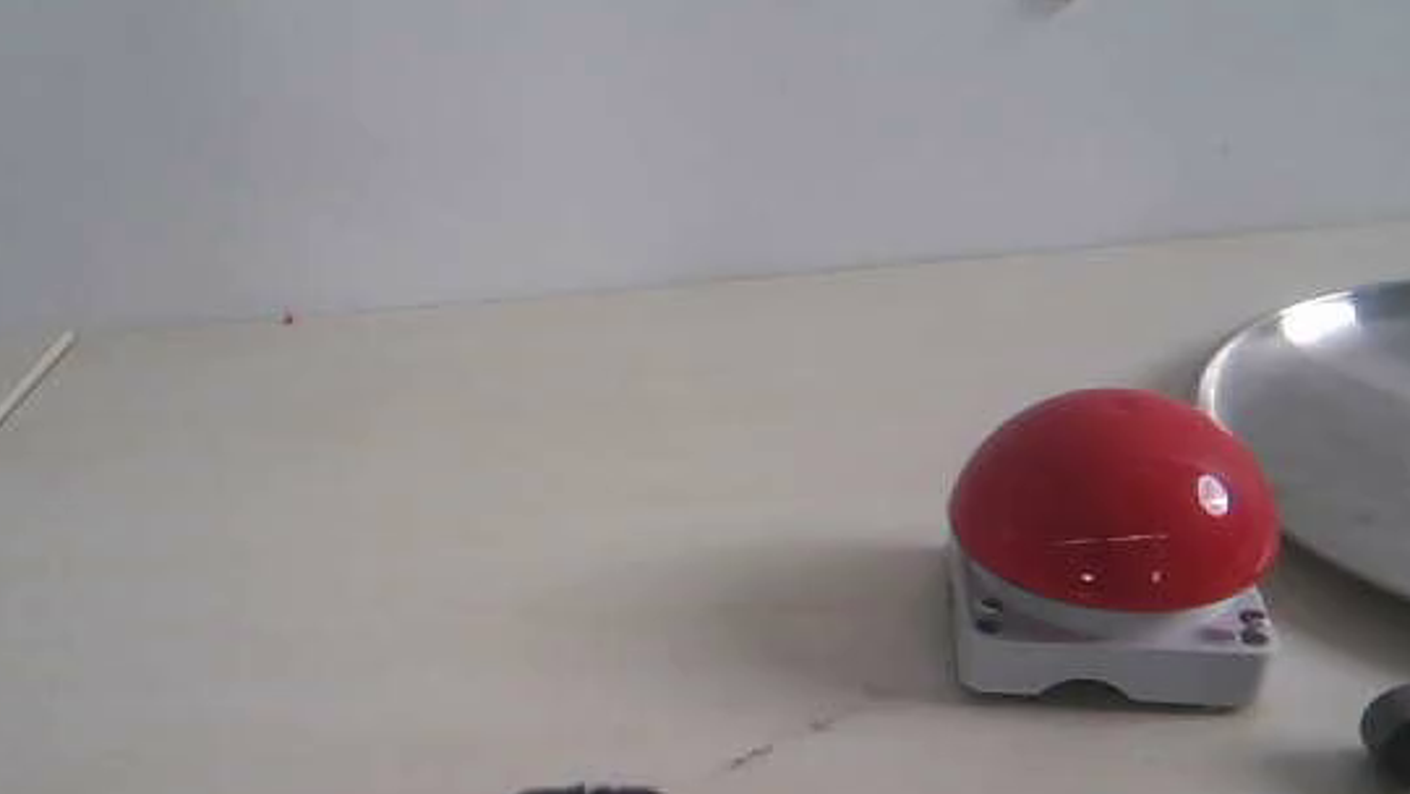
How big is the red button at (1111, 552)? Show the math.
Actual size ≈ 8.7 cm
Edges: (1106, 688), (1119, 391)
Apparent size = √((1119 - 1106)² + (688 - 391)²) = 297 px
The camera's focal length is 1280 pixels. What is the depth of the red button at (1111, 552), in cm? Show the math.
Depth = focal length · actual size / apparent size = 1280 · 8.7 / 297 = 37.5 cm
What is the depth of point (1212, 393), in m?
0.50
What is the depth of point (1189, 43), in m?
0.59
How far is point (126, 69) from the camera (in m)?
0.62
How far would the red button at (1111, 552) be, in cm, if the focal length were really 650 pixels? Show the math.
Depth = focal length · actual size / apparent size = 650 · 8.7 / 297 = 19.0 cm
